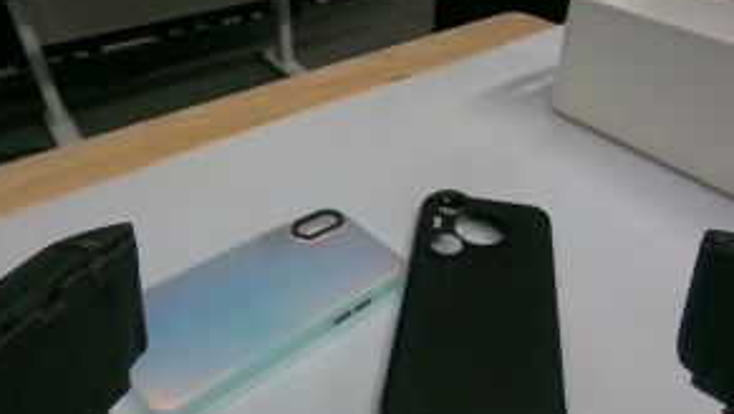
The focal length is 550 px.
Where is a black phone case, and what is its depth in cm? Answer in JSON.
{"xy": [472, 390], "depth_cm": 23.5}
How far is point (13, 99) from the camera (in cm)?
173.8
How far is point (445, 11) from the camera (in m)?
1.545
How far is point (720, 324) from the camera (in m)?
0.081
